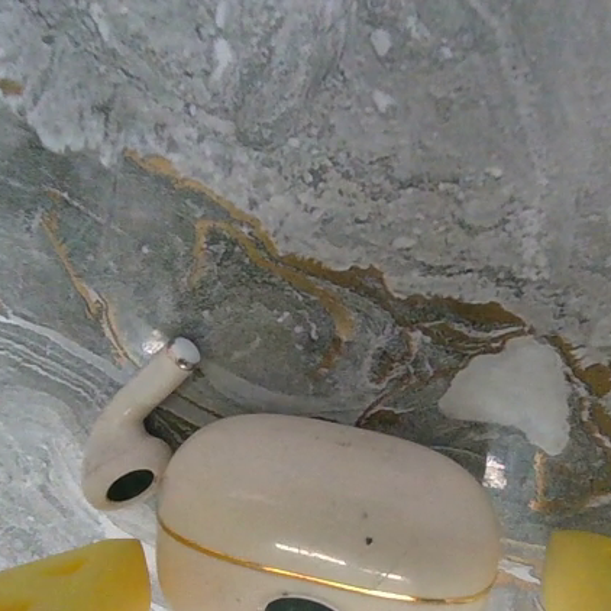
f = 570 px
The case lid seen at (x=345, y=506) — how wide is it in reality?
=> 2.2 centimeters.
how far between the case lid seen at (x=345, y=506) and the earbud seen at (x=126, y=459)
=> 3.7 centimeters.
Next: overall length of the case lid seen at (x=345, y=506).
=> 5.0 centimeters.
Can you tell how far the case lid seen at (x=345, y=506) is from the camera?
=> 7.6 centimeters.
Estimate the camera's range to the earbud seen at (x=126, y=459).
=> 8.9 centimeters.
